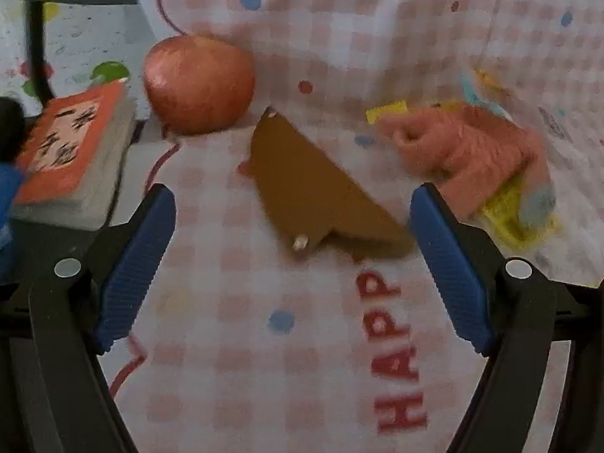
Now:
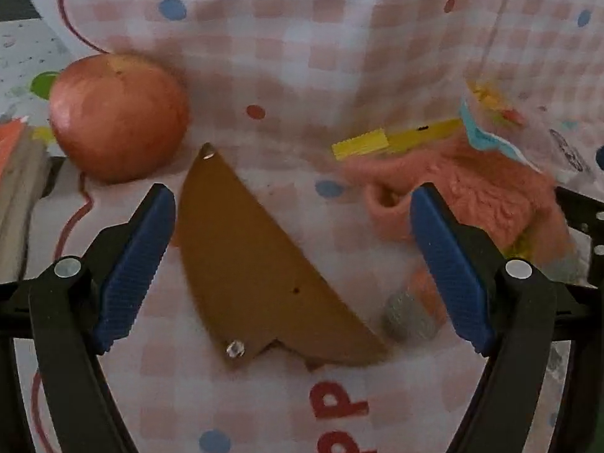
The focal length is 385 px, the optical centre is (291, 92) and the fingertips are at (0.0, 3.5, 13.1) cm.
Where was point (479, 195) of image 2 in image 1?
[479, 142]
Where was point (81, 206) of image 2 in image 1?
[168, 149]
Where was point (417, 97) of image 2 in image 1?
[429, 81]
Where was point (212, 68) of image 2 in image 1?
[273, 50]
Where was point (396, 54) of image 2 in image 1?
[414, 42]
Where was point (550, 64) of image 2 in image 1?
[541, 58]
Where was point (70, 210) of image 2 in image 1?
[159, 152]
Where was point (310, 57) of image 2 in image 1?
[351, 42]
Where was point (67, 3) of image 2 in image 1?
out of view
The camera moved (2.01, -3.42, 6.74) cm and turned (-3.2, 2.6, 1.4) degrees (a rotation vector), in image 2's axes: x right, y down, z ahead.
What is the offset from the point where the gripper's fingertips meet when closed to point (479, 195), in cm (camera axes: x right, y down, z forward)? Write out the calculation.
In image 1: (479, 142)
Lens distortion: too large to triangulate
Depth by eye ≈ 15.9 cm
Right of the camera ≈ 8.7 cm
Down from the camera ≈ 4.8 cm
Offset = (right, down, depth) − fingertips = (8.7, 4.8, 15.9) − (0.0, 3.5, 13.1) = (8.7, 1.3, 2.8) cm
If I closed now, would that point be between the fingertips? no
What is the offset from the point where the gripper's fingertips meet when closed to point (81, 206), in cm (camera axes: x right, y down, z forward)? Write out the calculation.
In image 1: (168, 149)
Lens distortion: too large to triangulate
Depth by eye ≈ 17.6 cm
Right of the camera ≈ -11.2 cm
Down from the camera ≈ 6.1 cm
Offset = (right, down, depth) − fingertips = (-11.2, 6.1, 17.6) − (0.0, 3.5, 13.1) = (-11.2, 2.6, 4.5) cm
If I closed now, would that point be between the fingertips? no
